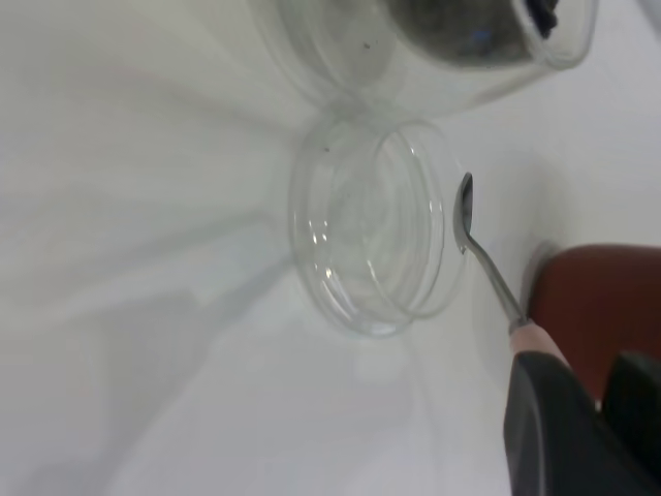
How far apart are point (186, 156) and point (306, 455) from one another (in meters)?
0.113

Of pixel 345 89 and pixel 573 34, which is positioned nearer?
pixel 345 89

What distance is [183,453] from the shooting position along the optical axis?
0.609 feet

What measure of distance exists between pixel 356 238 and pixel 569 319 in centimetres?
15.8

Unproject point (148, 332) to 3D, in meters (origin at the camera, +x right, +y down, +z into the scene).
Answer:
(-0.052, 0.021, 0.175)

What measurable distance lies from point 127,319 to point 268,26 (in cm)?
10.5

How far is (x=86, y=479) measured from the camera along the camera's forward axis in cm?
16.3

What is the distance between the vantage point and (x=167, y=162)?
7.04 inches

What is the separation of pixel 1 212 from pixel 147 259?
3.9 cm

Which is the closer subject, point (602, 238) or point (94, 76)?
point (94, 76)

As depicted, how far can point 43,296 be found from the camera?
0.153 metres

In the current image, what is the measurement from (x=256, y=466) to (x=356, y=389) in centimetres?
5.4

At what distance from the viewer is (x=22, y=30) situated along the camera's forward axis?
0.147m

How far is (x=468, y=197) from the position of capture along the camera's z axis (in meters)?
0.312

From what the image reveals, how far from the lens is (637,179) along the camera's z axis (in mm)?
545

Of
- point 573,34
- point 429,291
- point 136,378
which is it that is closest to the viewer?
point 136,378

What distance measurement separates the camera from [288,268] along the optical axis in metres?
0.215

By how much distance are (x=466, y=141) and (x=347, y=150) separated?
0.308 feet

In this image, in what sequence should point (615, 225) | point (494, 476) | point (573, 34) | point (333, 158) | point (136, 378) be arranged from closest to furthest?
point (136, 378) < point (333, 158) < point (494, 476) < point (573, 34) < point (615, 225)

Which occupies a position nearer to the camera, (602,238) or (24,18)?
(24,18)

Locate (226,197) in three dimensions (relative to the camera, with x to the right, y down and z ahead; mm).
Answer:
(-34, -18, 195)

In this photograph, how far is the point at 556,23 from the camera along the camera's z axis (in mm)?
205

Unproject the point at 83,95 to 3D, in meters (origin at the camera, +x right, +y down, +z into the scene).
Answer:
(-0.063, -0.040, 0.159)
